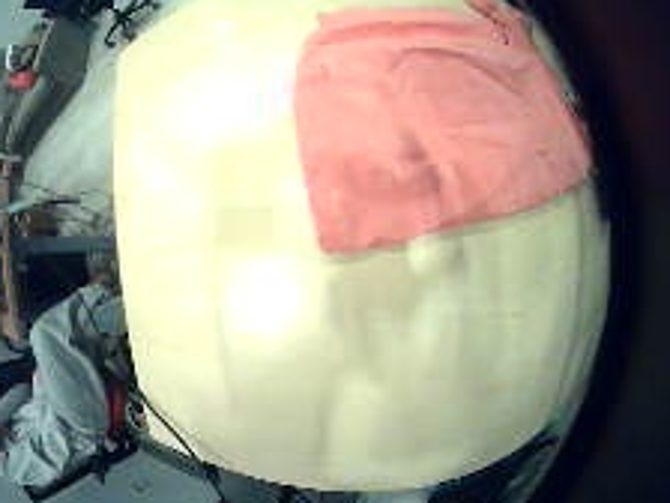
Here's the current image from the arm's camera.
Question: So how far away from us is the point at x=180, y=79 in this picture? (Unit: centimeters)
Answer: 20.9

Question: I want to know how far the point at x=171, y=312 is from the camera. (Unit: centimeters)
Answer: 22.1

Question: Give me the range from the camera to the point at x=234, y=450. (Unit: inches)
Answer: 9.0

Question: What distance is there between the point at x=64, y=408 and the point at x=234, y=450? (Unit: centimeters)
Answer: 78.2

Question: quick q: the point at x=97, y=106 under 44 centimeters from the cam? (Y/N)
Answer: N.

